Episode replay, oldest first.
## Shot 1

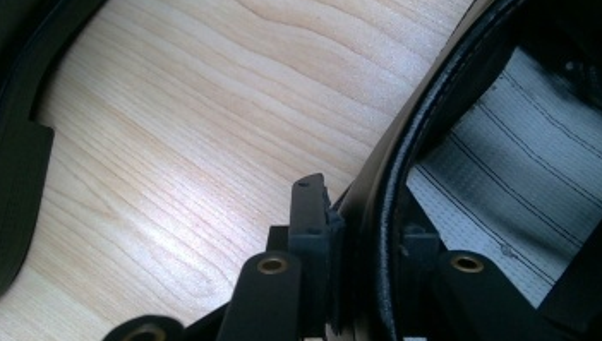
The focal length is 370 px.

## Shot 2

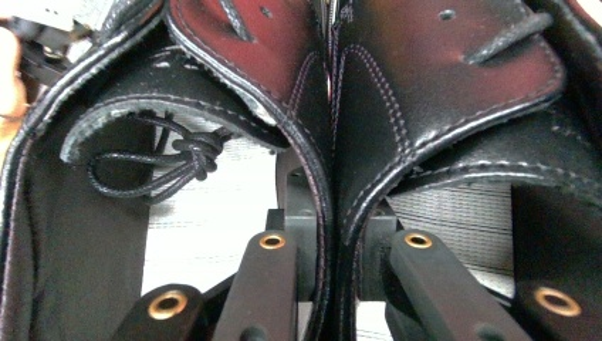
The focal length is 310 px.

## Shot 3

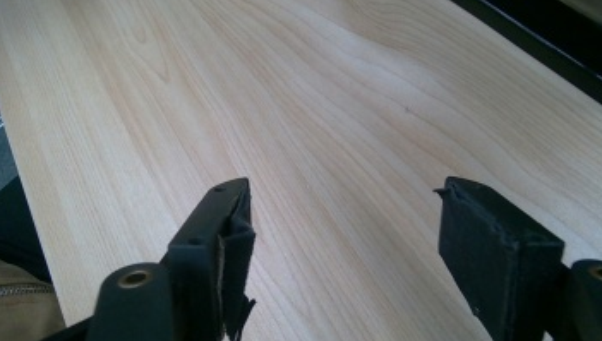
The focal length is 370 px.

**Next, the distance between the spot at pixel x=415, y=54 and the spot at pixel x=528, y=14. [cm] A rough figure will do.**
7 centimeters

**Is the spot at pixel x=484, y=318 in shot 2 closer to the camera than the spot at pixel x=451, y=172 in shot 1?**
yes

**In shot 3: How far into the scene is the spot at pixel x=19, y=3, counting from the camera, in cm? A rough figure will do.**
36 centimeters

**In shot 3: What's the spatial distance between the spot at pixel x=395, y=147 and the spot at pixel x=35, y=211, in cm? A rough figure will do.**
24 centimeters

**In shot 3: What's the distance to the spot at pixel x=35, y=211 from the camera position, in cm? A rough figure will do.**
25 centimeters

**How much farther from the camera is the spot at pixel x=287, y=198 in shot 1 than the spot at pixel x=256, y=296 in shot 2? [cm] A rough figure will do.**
10 centimeters

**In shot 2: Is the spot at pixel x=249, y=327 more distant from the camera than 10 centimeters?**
no

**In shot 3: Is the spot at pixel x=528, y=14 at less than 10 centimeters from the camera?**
no

